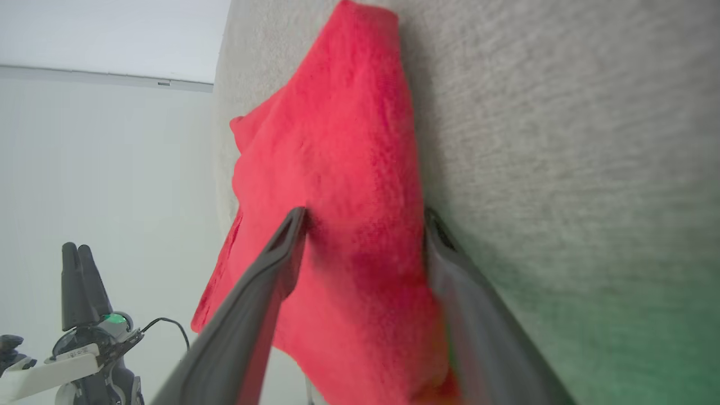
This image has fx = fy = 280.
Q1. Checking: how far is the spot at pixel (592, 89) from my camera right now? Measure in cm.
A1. Roughly 6cm

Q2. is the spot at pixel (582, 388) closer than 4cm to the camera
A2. No

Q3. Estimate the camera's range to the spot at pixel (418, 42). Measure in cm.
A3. Roughly 10cm

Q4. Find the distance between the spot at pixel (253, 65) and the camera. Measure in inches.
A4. Roughly 10in

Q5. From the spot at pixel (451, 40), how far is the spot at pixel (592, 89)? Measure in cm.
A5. Roughly 5cm

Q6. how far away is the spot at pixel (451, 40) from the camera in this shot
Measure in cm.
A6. Roughly 9cm

